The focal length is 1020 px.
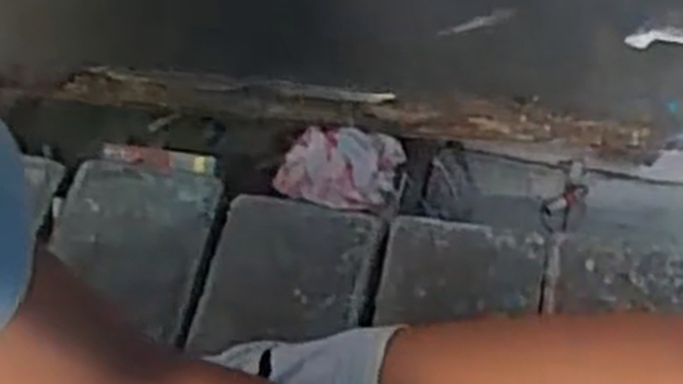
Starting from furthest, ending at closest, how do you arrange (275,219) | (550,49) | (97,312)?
(275,219), (550,49), (97,312)

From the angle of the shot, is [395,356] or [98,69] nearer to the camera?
[395,356]

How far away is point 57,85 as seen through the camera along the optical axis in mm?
750

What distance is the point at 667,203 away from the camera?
0.745m

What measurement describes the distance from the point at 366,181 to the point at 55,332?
34.6 cm

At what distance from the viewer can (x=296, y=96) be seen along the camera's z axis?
71.1cm

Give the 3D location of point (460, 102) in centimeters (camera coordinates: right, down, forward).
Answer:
(8.0, -6.0, 68.2)

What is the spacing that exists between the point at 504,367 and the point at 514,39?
0.238m

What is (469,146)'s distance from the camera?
80.2 cm

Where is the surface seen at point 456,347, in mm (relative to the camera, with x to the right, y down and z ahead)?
(57, 77, 497)

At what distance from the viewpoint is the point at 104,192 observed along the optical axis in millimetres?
749

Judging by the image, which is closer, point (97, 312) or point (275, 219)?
point (97, 312)

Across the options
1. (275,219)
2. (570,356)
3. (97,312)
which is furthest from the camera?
(275,219)

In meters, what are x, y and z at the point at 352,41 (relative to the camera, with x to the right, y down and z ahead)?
(0.007, -0.097, 0.659)

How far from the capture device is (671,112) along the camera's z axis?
66.4 cm

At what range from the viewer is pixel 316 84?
69.6 cm

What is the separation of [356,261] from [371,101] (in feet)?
0.361

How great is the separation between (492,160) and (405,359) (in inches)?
12.73

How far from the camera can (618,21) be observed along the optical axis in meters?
0.604

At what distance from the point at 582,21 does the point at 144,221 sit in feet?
1.089

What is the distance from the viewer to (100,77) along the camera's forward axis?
73.2cm

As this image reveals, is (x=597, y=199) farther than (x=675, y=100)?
Yes

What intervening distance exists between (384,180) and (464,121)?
70mm
